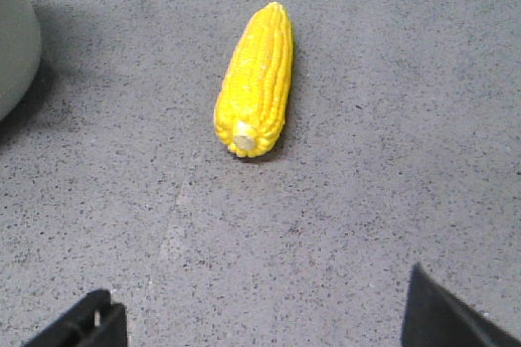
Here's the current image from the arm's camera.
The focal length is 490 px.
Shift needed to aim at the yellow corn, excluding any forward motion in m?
left by 0.005, up by 0.006
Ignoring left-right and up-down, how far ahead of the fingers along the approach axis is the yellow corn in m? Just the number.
0.245
